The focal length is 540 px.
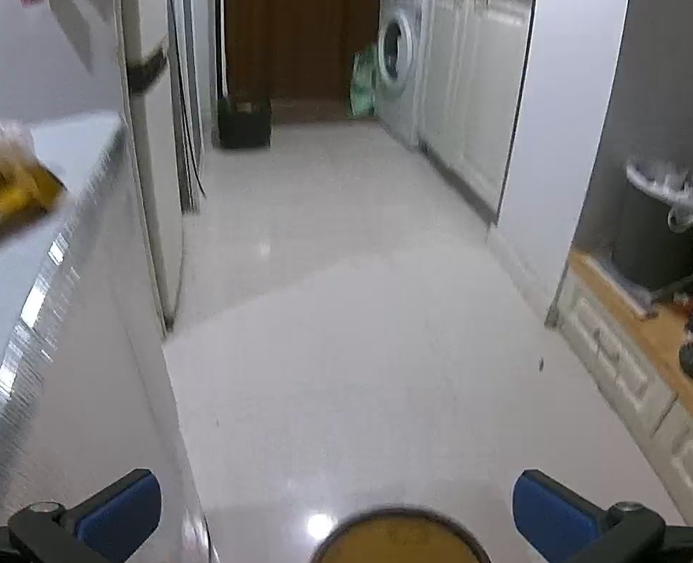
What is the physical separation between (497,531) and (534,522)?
0.938 metres

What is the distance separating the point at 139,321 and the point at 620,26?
1.159 m

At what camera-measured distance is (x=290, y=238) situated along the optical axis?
70.86 inches

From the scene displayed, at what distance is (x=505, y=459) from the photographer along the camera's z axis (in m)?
1.073

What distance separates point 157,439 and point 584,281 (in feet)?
3.724

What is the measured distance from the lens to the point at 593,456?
1081 millimetres

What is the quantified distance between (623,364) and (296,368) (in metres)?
0.793

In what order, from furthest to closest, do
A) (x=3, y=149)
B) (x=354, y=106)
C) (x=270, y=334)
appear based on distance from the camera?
(x=354, y=106) → (x=270, y=334) → (x=3, y=149)

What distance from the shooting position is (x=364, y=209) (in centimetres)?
200.4

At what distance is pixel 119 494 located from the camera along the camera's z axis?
0.109 meters

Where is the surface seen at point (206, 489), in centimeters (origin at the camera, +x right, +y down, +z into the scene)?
(-27.7, 40.5, 97.2)

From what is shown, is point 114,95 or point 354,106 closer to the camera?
point 114,95

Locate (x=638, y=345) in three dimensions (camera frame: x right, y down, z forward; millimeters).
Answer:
(663, 128, 1080)

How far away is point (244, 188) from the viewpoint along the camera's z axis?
2126 millimetres

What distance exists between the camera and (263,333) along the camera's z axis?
1.377 m

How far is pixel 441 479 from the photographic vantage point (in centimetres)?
102.3

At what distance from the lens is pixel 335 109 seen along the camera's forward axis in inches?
119.81

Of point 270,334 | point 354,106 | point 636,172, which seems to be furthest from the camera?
point 354,106

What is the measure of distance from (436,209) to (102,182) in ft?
5.773

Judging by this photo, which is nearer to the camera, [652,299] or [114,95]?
[114,95]

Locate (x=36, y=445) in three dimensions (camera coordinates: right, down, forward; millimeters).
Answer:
(-140, 70, 203)

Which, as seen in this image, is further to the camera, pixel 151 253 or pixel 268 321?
pixel 268 321

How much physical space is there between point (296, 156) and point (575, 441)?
1792 millimetres
